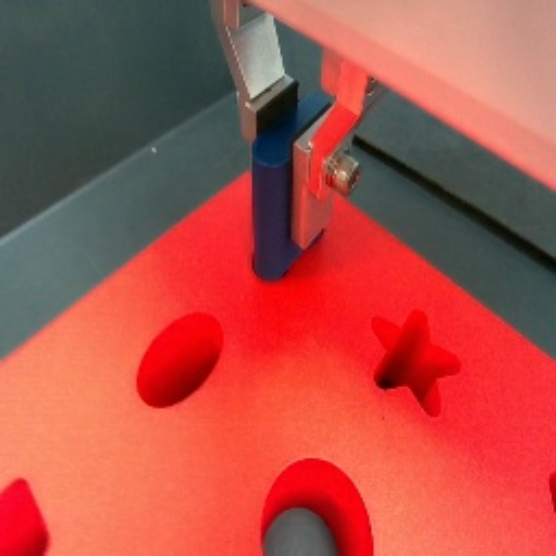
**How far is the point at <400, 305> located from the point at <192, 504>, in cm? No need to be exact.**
11

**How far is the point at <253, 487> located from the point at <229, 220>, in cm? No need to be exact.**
10

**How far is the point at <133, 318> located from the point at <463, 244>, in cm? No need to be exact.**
23

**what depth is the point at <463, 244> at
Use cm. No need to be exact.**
25

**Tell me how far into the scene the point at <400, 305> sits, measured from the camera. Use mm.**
153

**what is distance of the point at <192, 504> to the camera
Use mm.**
109

